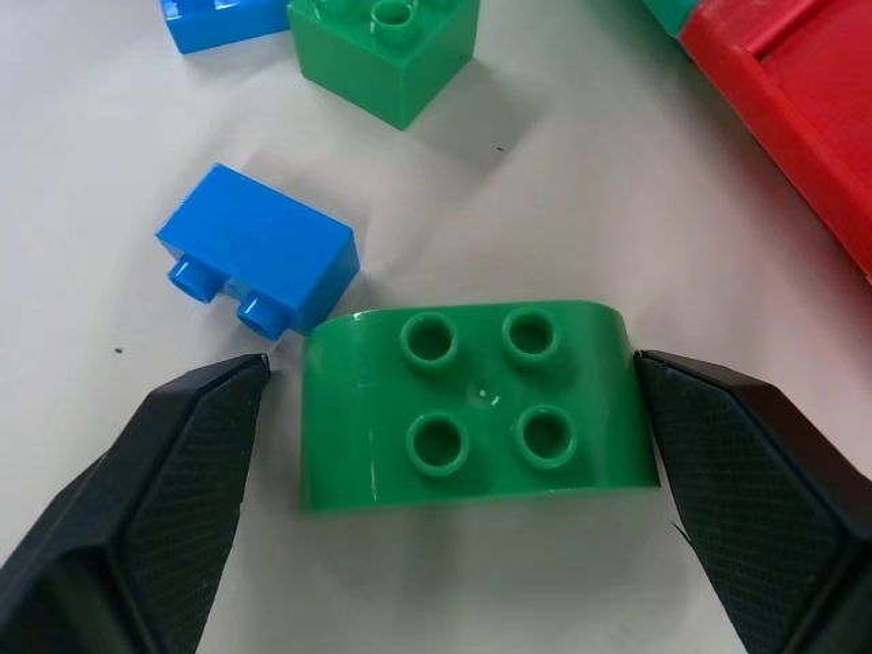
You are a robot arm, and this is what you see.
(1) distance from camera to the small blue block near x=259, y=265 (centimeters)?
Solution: 9.6 centimeters
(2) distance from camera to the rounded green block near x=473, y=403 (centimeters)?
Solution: 8.3 centimeters
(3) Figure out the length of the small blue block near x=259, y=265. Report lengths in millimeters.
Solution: 34 millimeters
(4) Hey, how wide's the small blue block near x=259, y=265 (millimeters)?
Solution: 22 millimeters
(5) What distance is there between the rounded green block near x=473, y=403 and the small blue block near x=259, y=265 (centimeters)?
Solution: 4.5 centimeters
